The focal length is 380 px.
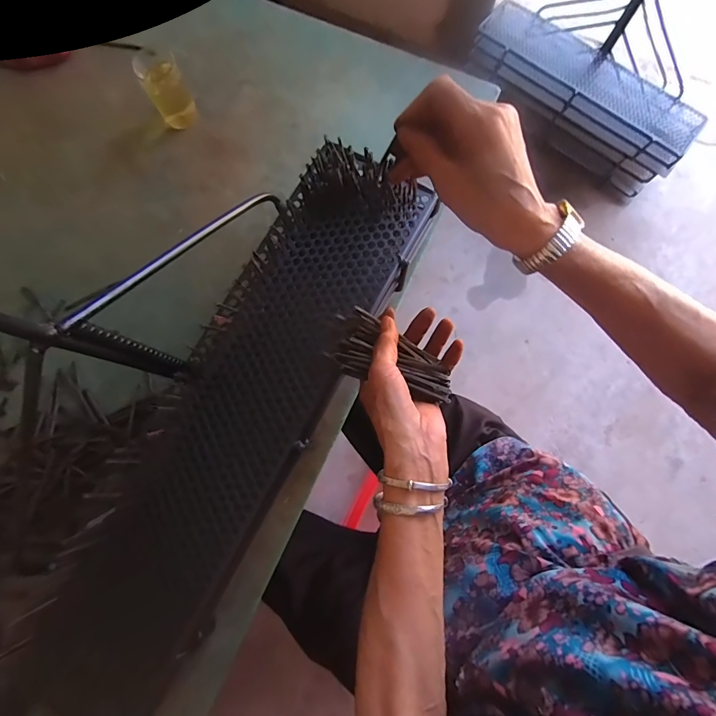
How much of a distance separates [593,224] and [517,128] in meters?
1.200

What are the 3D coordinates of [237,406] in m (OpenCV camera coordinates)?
(-0.121, 0.049, 0.380)

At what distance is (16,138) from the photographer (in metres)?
0.518

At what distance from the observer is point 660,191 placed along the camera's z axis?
1.267 m

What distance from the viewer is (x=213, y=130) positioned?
0.531 m

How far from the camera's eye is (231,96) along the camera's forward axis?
532 millimetres

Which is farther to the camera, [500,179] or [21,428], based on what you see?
[21,428]

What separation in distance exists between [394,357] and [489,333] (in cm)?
84.8

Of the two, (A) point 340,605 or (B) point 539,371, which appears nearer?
(A) point 340,605

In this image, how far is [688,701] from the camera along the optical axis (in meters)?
0.169

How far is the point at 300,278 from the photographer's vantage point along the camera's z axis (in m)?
0.402

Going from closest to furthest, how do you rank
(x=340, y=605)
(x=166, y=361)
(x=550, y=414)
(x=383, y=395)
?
(x=383, y=395)
(x=166, y=361)
(x=340, y=605)
(x=550, y=414)

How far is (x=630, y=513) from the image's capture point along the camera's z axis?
1015 millimetres

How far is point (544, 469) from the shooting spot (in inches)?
17.36

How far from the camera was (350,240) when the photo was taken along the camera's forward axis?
0.408 m

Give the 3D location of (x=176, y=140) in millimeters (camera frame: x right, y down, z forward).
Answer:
(-254, -304, 528)

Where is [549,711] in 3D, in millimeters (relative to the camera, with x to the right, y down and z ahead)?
(111, 205, 220)

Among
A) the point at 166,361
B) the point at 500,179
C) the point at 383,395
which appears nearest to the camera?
the point at 500,179

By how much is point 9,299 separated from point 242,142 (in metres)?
0.364

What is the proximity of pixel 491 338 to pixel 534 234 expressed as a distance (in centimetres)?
86.9

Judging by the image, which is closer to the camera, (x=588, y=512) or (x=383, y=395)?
(x=383, y=395)

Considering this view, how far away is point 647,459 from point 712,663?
1.036m

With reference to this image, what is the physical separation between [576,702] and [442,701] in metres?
0.111
